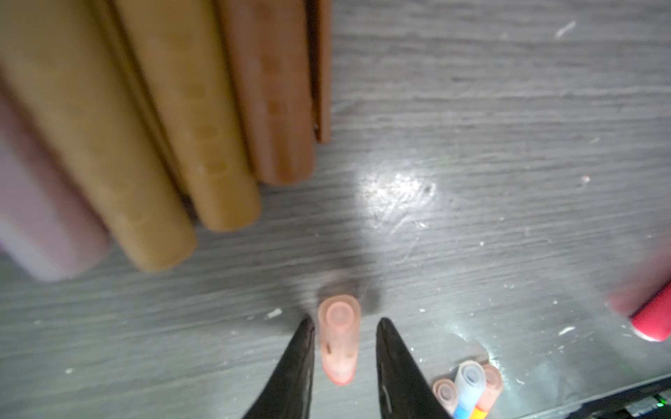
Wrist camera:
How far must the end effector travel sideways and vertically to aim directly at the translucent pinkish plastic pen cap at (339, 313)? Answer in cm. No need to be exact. left by 0, up by 2
